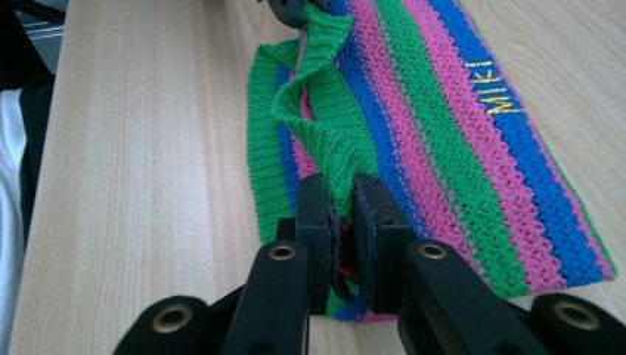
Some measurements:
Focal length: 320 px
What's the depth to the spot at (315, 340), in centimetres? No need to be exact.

approximately 12 cm

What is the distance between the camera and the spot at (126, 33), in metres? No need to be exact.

approximately 0.21 m

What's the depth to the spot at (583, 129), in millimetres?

approximately 171 mm

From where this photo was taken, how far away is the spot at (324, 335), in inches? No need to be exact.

approximately 5 in

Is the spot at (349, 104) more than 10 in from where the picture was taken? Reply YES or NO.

NO

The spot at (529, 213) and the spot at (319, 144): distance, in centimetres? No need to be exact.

approximately 7 cm

